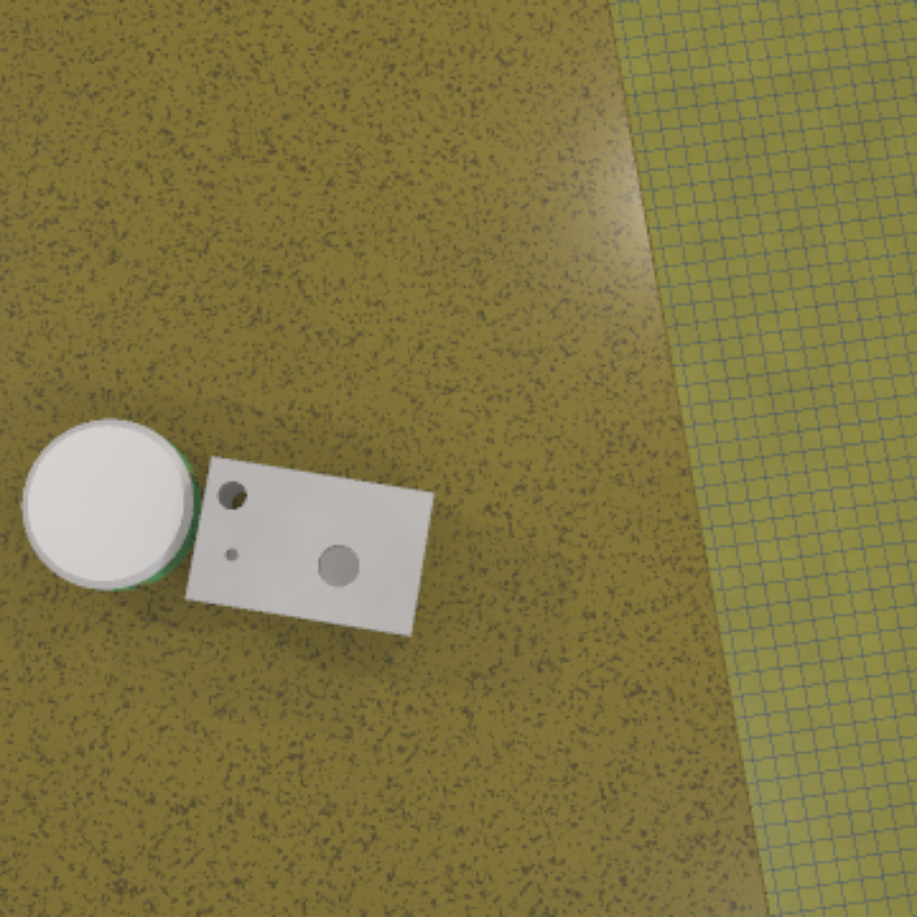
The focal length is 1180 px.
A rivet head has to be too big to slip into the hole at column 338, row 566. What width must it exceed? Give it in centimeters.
2
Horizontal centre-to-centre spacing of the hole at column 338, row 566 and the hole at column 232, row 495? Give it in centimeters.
6
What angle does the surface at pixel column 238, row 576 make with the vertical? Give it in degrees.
90
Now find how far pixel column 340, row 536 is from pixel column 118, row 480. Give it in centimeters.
11
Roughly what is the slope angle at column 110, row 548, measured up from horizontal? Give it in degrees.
0
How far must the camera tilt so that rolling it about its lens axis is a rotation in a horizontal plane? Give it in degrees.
8
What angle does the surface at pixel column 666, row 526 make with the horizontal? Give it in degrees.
0
